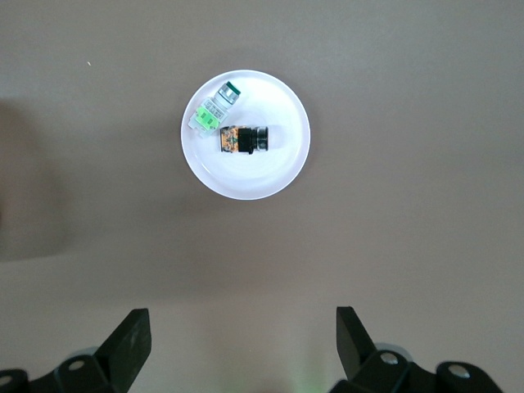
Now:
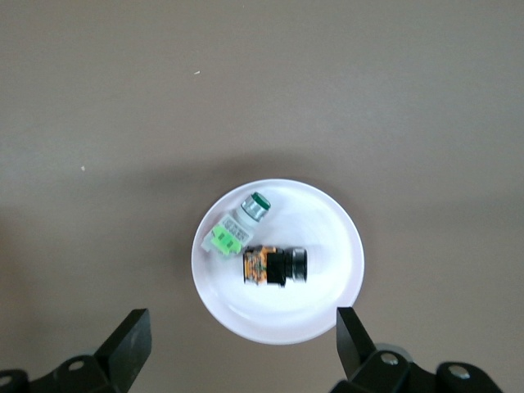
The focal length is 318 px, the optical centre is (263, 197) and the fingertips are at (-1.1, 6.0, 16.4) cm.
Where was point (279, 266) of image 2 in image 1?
[247, 138]
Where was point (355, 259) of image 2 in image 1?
[304, 136]
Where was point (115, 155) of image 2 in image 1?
[115, 52]
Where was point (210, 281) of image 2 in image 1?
[195, 153]
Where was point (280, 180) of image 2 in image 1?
[248, 71]
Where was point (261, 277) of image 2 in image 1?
[234, 147]
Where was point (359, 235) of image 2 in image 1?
[308, 118]
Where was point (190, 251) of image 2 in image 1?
[179, 129]
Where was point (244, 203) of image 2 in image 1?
[220, 89]
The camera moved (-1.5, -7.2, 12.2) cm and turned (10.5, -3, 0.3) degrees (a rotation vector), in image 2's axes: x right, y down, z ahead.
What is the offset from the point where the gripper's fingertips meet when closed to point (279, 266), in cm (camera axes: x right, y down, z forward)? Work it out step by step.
In image 1: (247, 138)
Lens distortion: small
Corrected for the turn = (247, 138) rotated by (-10.5, 3, -0.3) degrees = (264, 197)
Disparity in y = 197 - 266 = -69 px
Pixels from centre = 197 - 197 = 0 px
Depth = (focal length * move down - pixels from centre * move ahead) / disparity = (318 * (-7.2) - 0 * 12.2) / (-69) = (-2289.6 - 0) / (-69) = -2289.6 / (-69) = 33.2 cm
Right of the camera = (x - centre x) * depth / focal length = (279 - 263) * 33.2 / 318 = 1.7 cm
Down from the camera = (y - centre y) * depth / focal length = (266 - 197) * 33.2 / 318 = 7.2 cm
Offset = (right, down, depth) - fingertips = (1.7, 7.2, 33.2) - (-1.1, 6.0, 16.4) = (2.8, 1.2, 16.8) cm
If I closed now, would that point be between the fingertips? no
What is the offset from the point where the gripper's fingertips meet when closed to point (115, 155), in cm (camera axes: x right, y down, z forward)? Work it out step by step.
In image 1: (115, 52)
Lens distortion: small, but the parallax is too slight for a reliable depth
Estimated depth ≈ 35.0 cm
Right of the camera ≈ -16.5 cm
Down from the camera ≈ -4.7 cm
Offset = (right, down, depth) - fingertips = (-16.5, -4.7, 35.0) - (-1.1, 6.0, 16.4) = (-15.4, -10.7, 18.6) cm
If I closed now, would that point be between the fingertips? no
